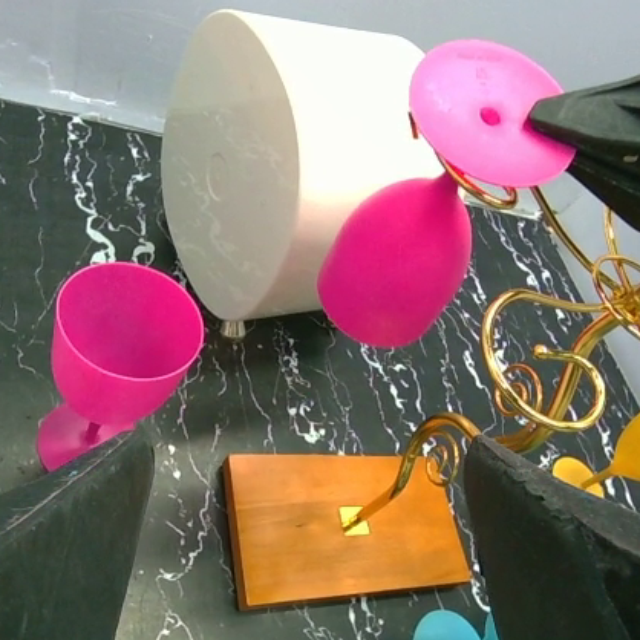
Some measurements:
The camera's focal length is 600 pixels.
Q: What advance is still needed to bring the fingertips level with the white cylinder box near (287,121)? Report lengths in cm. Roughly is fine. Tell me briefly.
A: About 30 centimeters along the axis.
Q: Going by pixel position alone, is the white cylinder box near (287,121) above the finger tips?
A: Yes.
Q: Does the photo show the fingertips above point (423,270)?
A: No.
